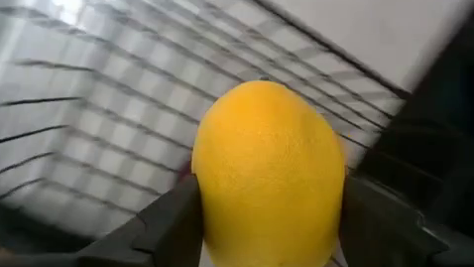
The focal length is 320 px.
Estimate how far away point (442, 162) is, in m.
0.363
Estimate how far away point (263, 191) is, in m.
0.083
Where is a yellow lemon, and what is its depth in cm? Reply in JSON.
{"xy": [267, 183], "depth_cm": 8.3}
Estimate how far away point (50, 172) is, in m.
0.268
